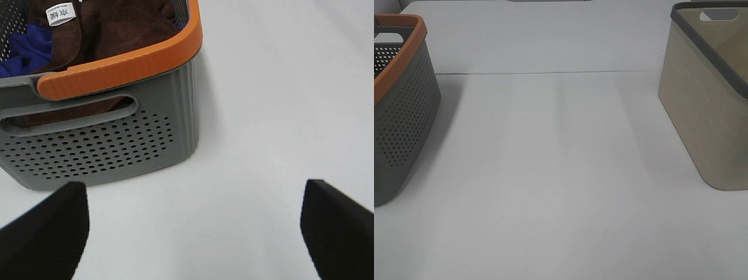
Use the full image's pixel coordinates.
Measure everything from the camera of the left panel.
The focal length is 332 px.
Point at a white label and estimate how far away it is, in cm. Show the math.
Position in the image: (59, 14)
Edges: (47, 18), (74, 9)
Size in pixels = sqrt((74 - 47)^2 + (18 - 9)^2) = 28 px
Physical size ≈ 3.4 cm
Distance from the camera = focal length * physical size / size in pixels = 332 * 3.4 / 28 = 40.3 cm
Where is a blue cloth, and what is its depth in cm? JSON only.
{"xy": [23, 51], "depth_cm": 45.6}
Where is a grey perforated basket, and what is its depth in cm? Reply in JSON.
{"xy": [102, 148], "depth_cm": 34.7}
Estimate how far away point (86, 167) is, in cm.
37.1
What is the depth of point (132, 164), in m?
0.39
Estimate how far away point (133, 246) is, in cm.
36.2
